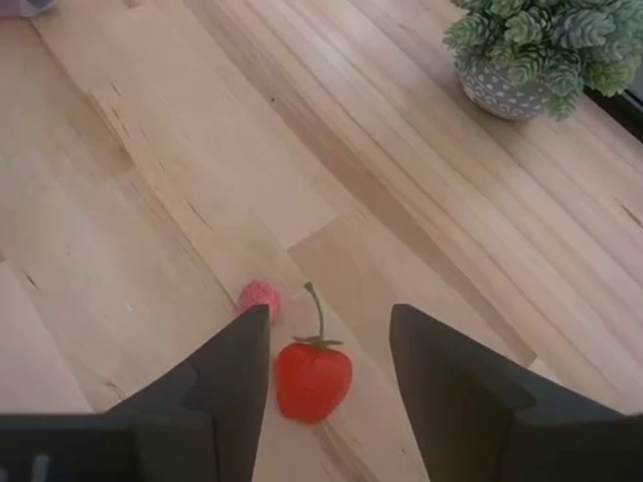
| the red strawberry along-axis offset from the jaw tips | 8.5 centimetres. |
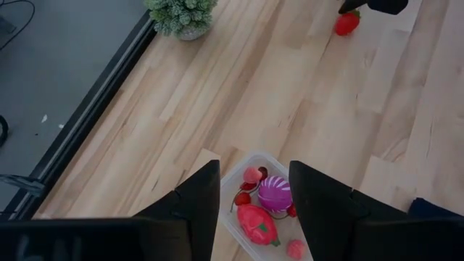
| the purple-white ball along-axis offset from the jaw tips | 19.8 centimetres. |
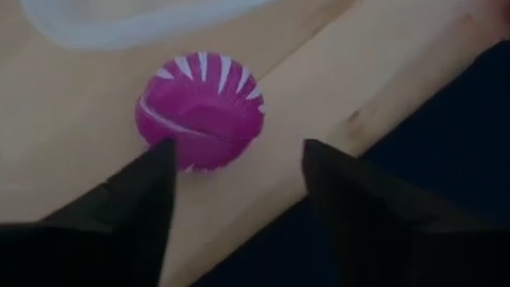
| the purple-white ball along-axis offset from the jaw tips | 3.3 centimetres. |
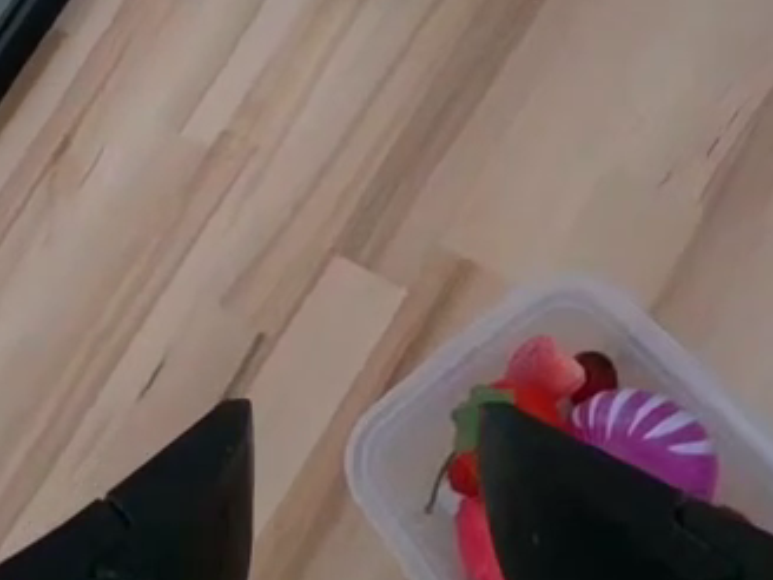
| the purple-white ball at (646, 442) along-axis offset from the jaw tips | 13.1 centimetres. |
